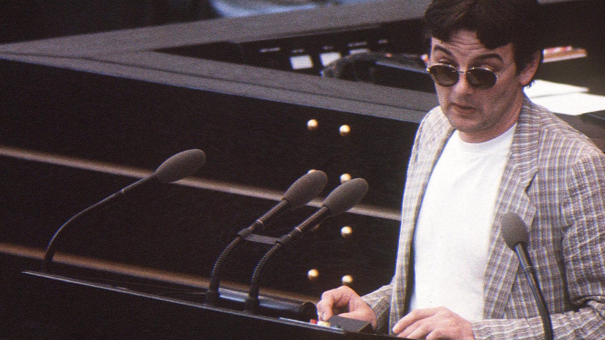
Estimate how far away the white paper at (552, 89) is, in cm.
1421.3
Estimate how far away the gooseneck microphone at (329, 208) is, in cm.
1317.1
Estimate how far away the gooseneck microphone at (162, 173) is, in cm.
1331.4
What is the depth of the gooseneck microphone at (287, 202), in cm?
1317.8
